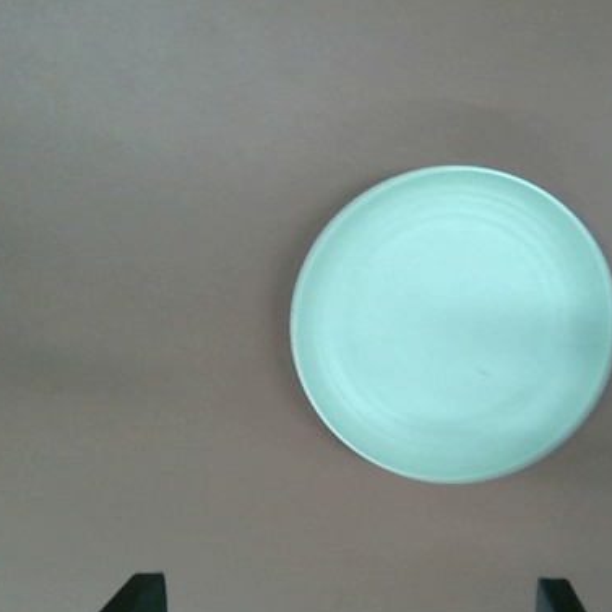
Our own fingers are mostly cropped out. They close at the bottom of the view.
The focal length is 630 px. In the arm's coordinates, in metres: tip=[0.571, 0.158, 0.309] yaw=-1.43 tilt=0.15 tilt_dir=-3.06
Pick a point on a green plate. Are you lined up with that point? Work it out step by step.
Green plate: pixel (456, 322)
Going straight down, the gripper lands at: (383, 336)
Error right in the image: about 0.053 m
Error up in the image: about 0.010 m
Image right, in the arm's axes = (cos(yaw), sin(yaw)) = (cos(-1.43), sin(-1.43)) = (0.140, -0.990)
Image up, in the arm's axes = (-sin(yaw), cos(yaw)) = (0.990, 0.140)
Move = error right * image right + error up * image up = 0.053 * (0.140, -0.990) + 0.010 * (0.990, 0.140) = (0.017, -0.051) m
New position = tip + move = (0.571, 0.158) + (0.017, -0.051) = (0.588, 0.107) m
Length of the move = sqrt(0.017^2 + (-0.051)^2) = 0.054 m
Lined up (within 0.02 m)? 0.054 >= 0.02, so no
